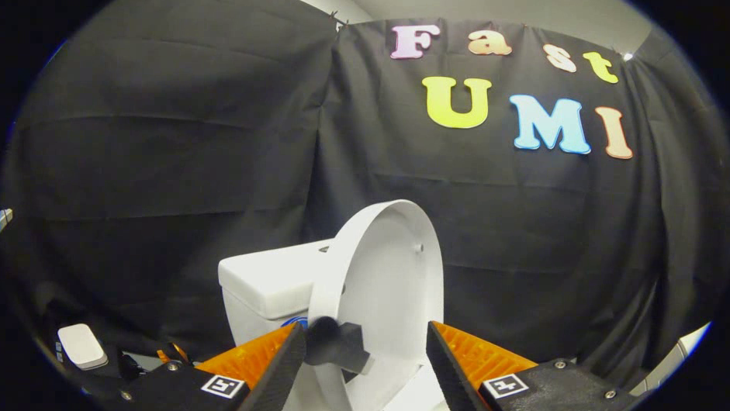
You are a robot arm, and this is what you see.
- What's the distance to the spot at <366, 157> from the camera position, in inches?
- Approximately 43.0 inches.
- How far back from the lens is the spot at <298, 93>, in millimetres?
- Around 1030 millimetres.
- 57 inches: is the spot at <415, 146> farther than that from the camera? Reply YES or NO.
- NO.
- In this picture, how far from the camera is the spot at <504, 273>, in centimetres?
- The camera is 87.1 centimetres from the spot at <504, 273>.
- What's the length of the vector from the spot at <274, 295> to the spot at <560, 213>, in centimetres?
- Best guess: 105.5 centimetres.
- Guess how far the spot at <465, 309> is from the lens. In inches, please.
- Approximately 36.0 inches.
